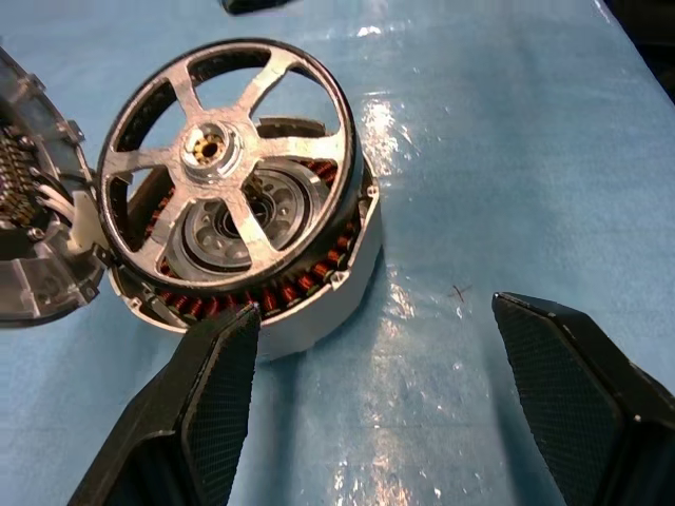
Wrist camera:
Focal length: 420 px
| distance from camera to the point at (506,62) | 22 cm. |
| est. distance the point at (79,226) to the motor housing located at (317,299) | 8 cm. |
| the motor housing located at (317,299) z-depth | 12 cm. |
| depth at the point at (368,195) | 13 cm. |
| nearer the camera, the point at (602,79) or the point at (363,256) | The point at (363,256). |
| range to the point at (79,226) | 12 cm. |
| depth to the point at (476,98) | 20 cm. |
